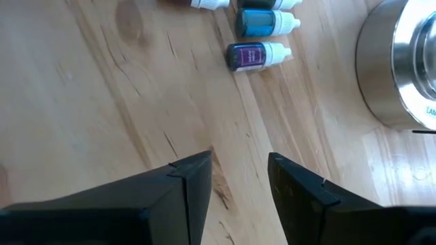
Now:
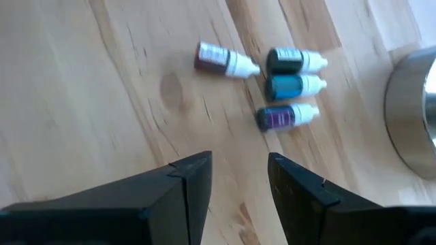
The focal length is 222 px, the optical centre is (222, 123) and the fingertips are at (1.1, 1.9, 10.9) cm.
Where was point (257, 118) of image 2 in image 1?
[226, 55]
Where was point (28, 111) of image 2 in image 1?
out of view
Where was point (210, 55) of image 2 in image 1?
out of view
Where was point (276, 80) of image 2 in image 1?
[247, 13]
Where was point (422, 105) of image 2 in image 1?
[391, 53]
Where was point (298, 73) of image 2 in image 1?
[270, 7]
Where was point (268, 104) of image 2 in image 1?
[238, 42]
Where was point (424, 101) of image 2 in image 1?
[393, 50]
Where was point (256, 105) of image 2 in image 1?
[225, 42]
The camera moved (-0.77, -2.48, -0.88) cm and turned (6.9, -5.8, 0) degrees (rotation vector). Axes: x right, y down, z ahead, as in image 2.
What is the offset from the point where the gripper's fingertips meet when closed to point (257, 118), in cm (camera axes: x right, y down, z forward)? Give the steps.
Match in image 1: (226, 55)
Lens distortion: small
With the camera's turn undone = (226, 55) rotated by (-6.9, 5.8, 0) degrees = (248, 83)
Parallax in y = 83 − 118 = -35 px
Pixels from centre = 83 − 123 = -40 px
Depth = (focal length × move down − pixels from centre × move ahead) / parallax = (222 × (-2.48) − (-40) × (-0.88)) / (-35) = (-550.56 − 35.2) / (-35) = -585.76 / (-35) = 16.7 cm
Right of the camera = (x − centre x) × depth / focal length = (257 − 222) × 16.7 / 222 = 2.6 cm
Down from the camera = (y − centre y) × depth / focal length = (118 − 123) × 16.7 / 222 = -0.4 cm
Offset = (right, down, depth) − fingertips = (2.6, -0.4, 16.7) − (1.1, 1.9, 10.9) = (1.5, -2.3, 5.8) cm
Between the fingers? no
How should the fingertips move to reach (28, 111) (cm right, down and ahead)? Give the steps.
Match in image 1: out of view, so can't triangulate
Depth by eye ≈ 14.4 cm
Right of the camera ≈ -12.8 cm
Down from the camera ≈ -0.8 cm
Offset = (right, down, depth) − fingertips = (-12.8, -0.8, 14.4) − (1.1, 1.9, 10.9) = (-13.9, -2.7, 3.5) cm
Between the fingers? no
